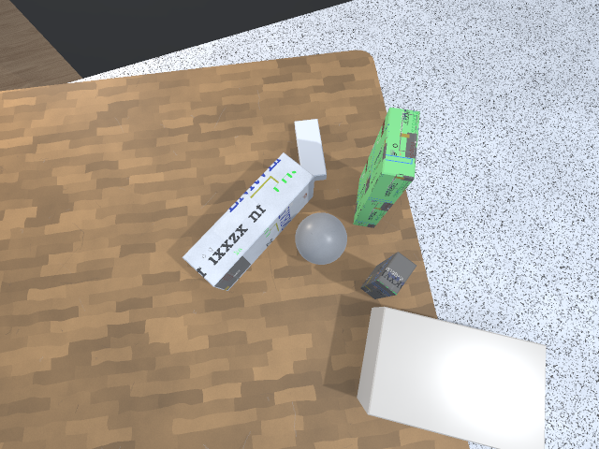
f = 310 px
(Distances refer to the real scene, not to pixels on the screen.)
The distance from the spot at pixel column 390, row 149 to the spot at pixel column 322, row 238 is 8 centimeters.
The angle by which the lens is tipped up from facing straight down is 16 degrees.
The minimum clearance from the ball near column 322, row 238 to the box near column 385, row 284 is 3 centimeters.
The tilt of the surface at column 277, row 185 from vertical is 90 degrees.
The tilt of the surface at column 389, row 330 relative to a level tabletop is 0 degrees.
